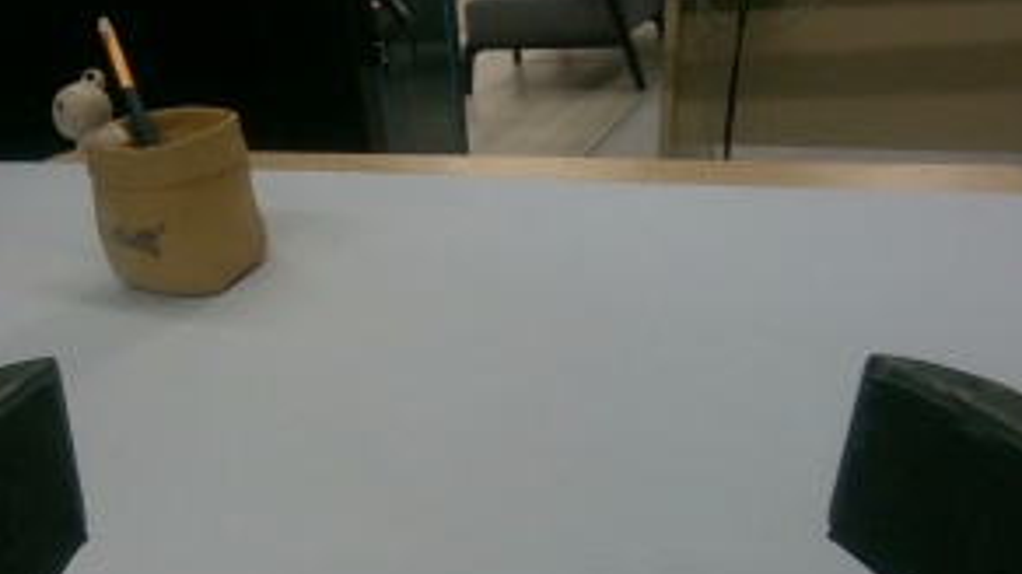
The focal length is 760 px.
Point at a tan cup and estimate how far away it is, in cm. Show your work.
Pixel: (183, 236)
Opposite edges: (100, 222), (249, 187)
Size in pixels = √((249 - 100)² + (222 - 187)²) = 153 px
Physical size ≈ 7.7 cm
Distance from the camera = focal length · physical size / size in pixels = 760 · 7.7 / 153 = 38.2 cm
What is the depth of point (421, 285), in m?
0.363
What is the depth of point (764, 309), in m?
0.299
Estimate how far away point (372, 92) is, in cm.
165.5
